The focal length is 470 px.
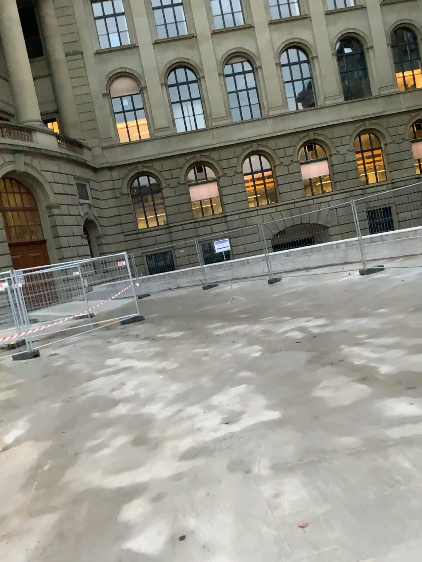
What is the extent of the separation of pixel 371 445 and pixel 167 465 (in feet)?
4.55

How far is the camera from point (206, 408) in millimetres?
4367

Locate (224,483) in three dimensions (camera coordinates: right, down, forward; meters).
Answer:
(0.09, 1.27, 2.85)

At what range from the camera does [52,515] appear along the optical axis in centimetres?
292

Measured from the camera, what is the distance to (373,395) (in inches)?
150

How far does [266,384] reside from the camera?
15.6ft

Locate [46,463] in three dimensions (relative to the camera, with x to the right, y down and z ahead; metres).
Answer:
(-1.34, 1.54, 3.80)

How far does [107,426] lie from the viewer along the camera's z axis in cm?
440

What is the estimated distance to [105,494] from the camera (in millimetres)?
3051

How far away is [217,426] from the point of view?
12.7 ft

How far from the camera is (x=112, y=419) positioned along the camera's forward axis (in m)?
4.57

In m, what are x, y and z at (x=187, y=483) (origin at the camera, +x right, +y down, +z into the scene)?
(-0.15, 1.32, 2.95)

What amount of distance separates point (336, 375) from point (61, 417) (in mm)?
2895

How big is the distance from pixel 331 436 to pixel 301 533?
1072 mm

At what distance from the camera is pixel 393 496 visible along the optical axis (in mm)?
2381
